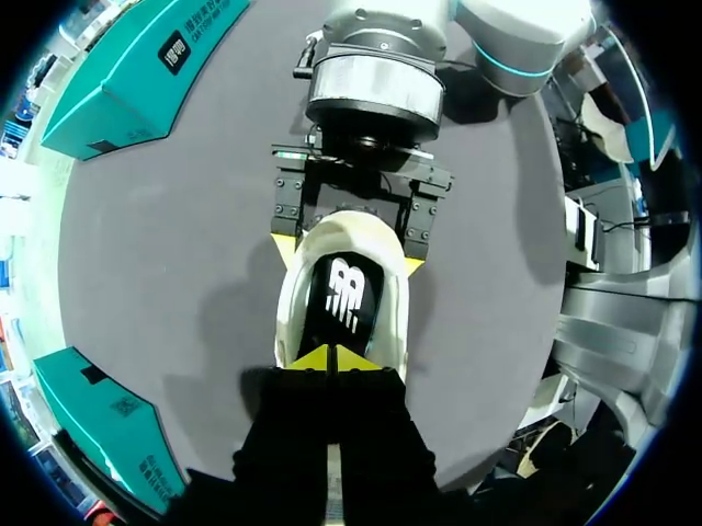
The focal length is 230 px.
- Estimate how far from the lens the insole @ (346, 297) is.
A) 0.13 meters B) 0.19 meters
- B
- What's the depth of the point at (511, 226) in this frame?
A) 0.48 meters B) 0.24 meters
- B
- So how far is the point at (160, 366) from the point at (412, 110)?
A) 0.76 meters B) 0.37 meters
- B
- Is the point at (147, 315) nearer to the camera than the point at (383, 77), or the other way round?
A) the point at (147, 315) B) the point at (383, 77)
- B
